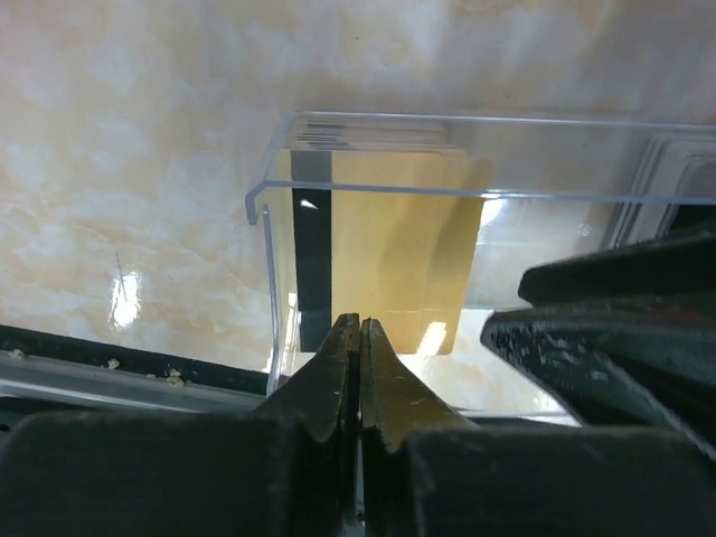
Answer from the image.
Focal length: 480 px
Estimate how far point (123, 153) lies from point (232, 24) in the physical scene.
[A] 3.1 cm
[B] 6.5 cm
[B] 6.5 cm

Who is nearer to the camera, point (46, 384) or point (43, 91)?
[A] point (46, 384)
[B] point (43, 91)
[B] point (43, 91)

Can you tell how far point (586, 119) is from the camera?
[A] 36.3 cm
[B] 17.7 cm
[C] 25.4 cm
[B] 17.7 cm

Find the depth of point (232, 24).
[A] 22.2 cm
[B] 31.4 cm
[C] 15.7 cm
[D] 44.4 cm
[C] 15.7 cm

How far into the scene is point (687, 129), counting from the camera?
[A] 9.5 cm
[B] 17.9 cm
[B] 17.9 cm

